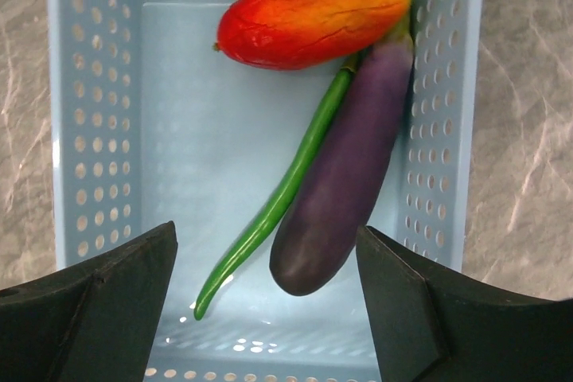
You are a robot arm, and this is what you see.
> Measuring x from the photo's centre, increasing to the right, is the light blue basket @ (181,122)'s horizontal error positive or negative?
negative
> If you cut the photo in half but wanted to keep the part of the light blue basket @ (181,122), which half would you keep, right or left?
left
